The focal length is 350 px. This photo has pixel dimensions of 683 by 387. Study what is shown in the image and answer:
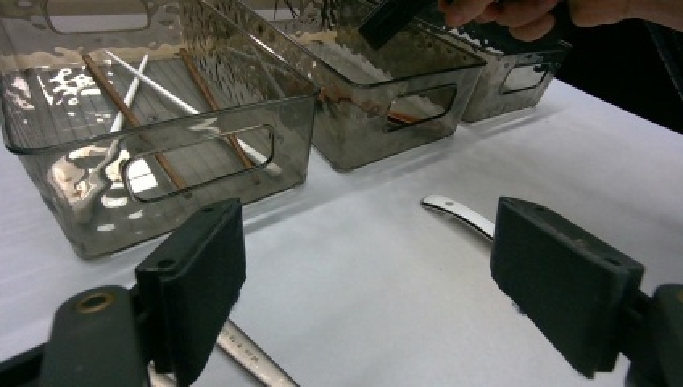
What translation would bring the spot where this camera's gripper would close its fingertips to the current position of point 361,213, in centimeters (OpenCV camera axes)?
(0.5, 0.7, 14.0)

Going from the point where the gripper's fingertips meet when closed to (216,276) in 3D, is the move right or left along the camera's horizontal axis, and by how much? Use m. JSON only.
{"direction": "left", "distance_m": 0.038}

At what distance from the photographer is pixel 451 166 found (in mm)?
316

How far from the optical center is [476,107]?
366mm

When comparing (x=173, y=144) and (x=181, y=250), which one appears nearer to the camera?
(x=181, y=250)

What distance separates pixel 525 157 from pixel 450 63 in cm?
12.0

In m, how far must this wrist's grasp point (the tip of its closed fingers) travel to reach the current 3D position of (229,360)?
0.108

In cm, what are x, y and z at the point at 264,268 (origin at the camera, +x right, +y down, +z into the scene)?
(-4.5, 4.4, 20.7)

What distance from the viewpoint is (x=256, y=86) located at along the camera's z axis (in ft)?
0.934

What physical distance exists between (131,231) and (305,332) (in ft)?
0.366

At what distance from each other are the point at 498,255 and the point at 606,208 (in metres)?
0.283

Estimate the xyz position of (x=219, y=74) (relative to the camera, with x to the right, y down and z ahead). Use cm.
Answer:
(-11.9, -11.6, 34.1)

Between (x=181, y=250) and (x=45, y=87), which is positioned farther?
(x=45, y=87)

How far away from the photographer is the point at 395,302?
0.667ft

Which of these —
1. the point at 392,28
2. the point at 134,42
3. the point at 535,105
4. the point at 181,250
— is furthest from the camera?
the point at 535,105

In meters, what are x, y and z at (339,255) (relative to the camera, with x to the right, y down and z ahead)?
(-0.001, 0.039, 0.222)

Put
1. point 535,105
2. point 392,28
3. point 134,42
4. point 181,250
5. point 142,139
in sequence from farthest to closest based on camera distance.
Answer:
point 535,105 → point 134,42 → point 392,28 → point 142,139 → point 181,250

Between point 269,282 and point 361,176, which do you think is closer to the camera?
point 269,282

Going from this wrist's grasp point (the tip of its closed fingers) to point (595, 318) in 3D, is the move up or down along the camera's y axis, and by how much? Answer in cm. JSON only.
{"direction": "down", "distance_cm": 1.7}

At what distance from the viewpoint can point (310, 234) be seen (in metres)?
0.231

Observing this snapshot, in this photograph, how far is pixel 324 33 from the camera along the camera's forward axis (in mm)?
487

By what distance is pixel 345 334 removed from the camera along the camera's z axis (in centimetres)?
18.4

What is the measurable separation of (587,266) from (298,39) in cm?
47.3

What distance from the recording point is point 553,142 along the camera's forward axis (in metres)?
0.382

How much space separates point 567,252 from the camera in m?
0.073

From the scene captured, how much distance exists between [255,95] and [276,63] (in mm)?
51

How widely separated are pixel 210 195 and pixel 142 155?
0.050 m
